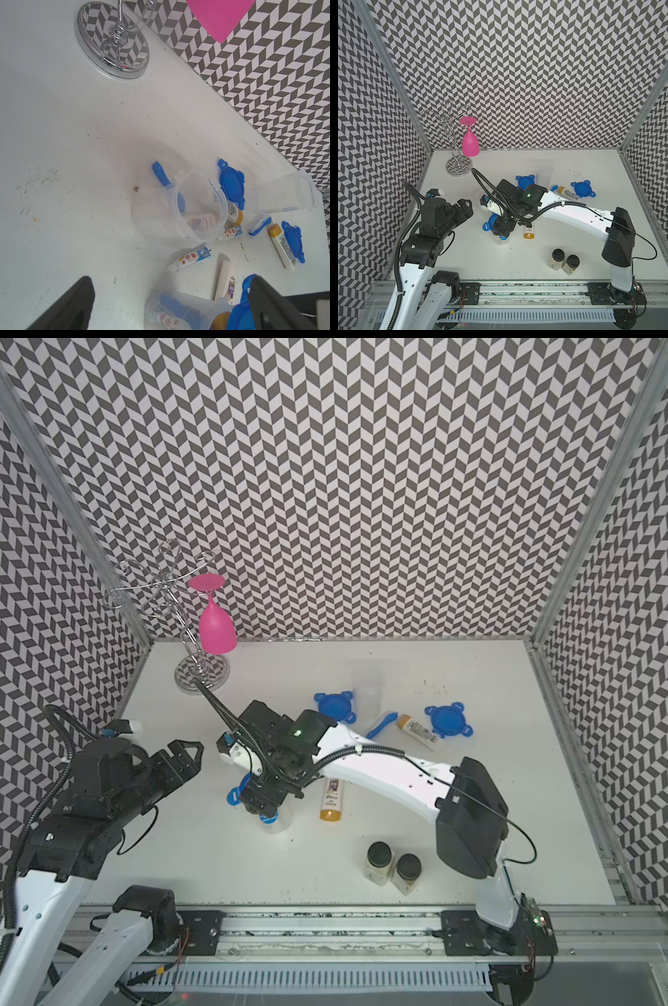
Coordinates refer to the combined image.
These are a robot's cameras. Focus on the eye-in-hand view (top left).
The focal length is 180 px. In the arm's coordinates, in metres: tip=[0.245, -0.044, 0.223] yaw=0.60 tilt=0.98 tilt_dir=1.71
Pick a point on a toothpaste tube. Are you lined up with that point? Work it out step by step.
Toothpaste tube: at (190, 257)
Going straight down, the gripper lands at: (80, 264)
Offset right in the image ≈ 0.187 m
Offset up in the image ≈ 0.006 m
Image right, in the arm's axes = (cos(yaw), sin(yaw)) = (cos(0.60), sin(0.60)) = (0.825, 0.565)
Image up, in the arm's axes = (-sin(yaw), cos(yaw)) = (-0.565, 0.825)
Move = offset right × image right + offset up × image up = 0.187 × (0.825, 0.565) + 0.006 × (-0.565, 0.825) = (0.151, 0.111) m
Goal = tip + move = (0.245, -0.044) + (0.151, 0.111) = (0.396, 0.067) m
Distance to move = √(0.151² + 0.111²) = 0.187 m
Lined up (within 0.02 m)? 0.187 ≥ 0.02, so no
